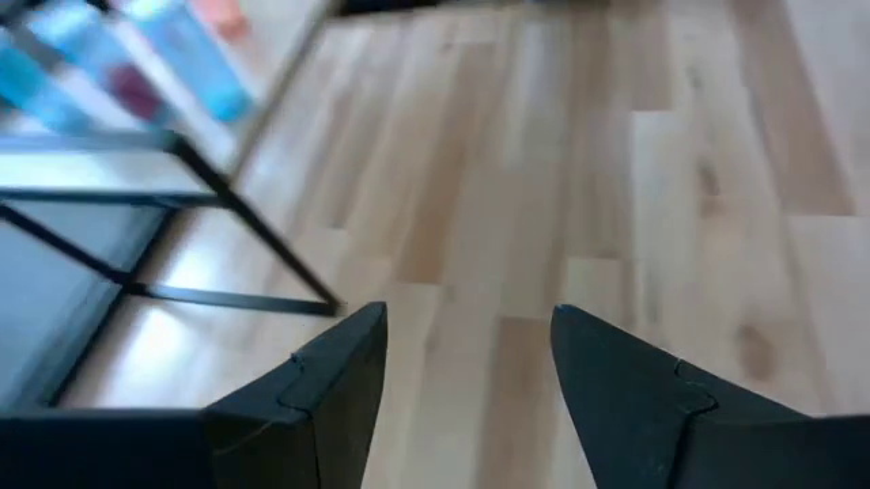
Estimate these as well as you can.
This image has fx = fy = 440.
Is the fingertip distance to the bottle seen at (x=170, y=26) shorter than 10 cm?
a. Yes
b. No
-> b.
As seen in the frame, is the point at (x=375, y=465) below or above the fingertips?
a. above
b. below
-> b.
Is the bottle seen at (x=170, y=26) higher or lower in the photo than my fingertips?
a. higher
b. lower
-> a.
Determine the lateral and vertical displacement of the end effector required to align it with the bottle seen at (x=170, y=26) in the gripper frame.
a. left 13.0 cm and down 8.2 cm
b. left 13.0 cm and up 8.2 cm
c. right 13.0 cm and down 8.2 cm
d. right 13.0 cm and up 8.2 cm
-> b.
